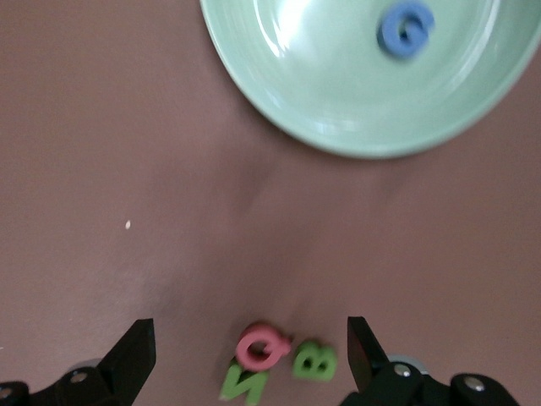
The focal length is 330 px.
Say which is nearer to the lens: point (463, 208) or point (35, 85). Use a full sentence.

Of point (463, 208) and point (35, 85), the shallower in depth is point (35, 85).

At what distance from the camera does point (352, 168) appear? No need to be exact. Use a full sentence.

From the viewpoint of this photo, point (352, 168) is 222 mm away.

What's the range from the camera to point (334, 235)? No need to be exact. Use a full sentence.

The distance between the lens and point (334, 235) is 231 mm.

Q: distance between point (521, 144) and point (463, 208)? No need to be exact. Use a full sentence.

The actual distance between point (521, 144) and point (463, 208) is close to 58 mm.

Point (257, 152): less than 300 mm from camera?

Yes

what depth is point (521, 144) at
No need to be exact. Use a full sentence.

From the lens, point (521, 144) is about 225 mm away.

